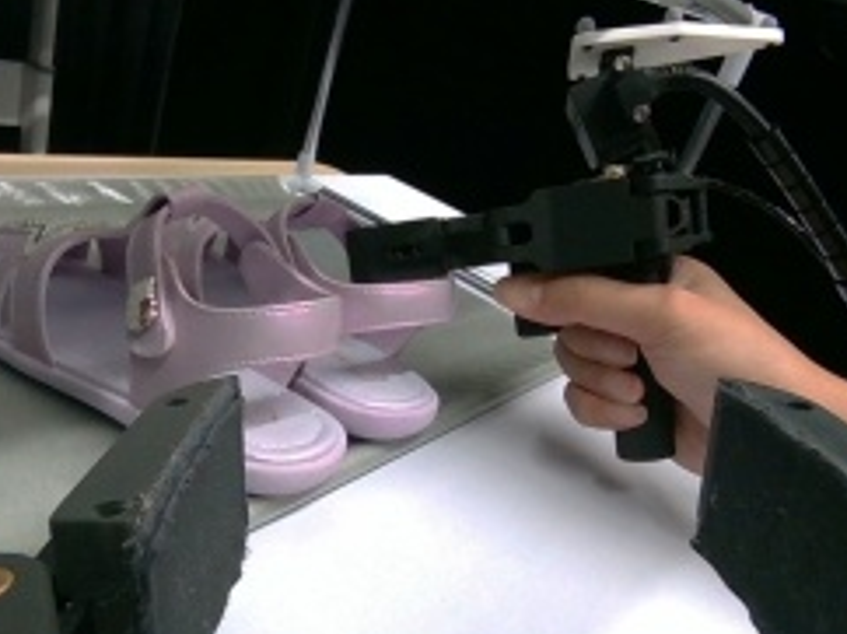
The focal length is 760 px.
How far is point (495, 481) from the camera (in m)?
0.303
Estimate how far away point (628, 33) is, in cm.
27.4
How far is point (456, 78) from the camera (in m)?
1.368
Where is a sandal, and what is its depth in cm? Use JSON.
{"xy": [138, 309], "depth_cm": 22.7}
